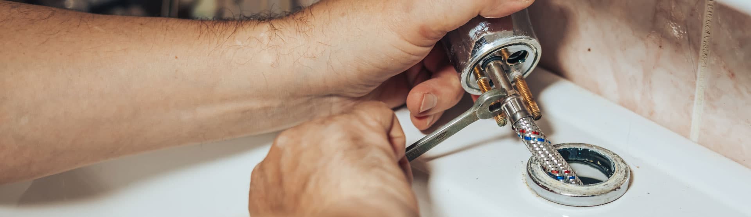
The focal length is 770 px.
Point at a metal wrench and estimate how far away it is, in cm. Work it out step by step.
Position in the image: (459, 122)
Edge pixels: (407, 156), (506, 92)
Span in the image = √((506 − 407)² + (156 − 92)²) = 118 px
Physical span ≈ 6.0 cm
Distance = focal length × physical span / span in the image = 770 × 6.0 / 118 = 39.2 cm
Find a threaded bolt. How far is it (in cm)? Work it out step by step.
Position in the image: (485, 89)
Edge pixels: (475, 66), (504, 125)
Span in the image = √((504 − 475)² + (125 − 66)²) = 66 px
Physical span ≈ 3.3 cm
Distance = focal length × physical span / span in the image = 770 × 3.3 / 66 = 38.5 cm
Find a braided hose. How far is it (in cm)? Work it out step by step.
Position in the image: (544, 151)
Edge pixels: (518, 120), (575, 184)
Span in the image = √((575 − 518)² + (184 − 120)²) = 86 px
Physical span ≈ 4.0 cm
Distance = focal length × physical span / span in the image = 770 × 4.0 / 86 = 35.8 cm
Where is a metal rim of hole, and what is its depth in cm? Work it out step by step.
Position in the image: (582, 190)
Edge pixels: (526, 181), (630, 173)
Span in the image = √((630 − 526)² + (181 − 173)²) = 104 px
Physical span ≈ 4.9 cm
Distance = focal length × physical span / span in the image = 770 × 4.9 / 104 = 36.3 cm
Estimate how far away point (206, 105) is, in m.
0.432
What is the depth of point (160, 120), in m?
0.426
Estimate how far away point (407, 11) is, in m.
0.381
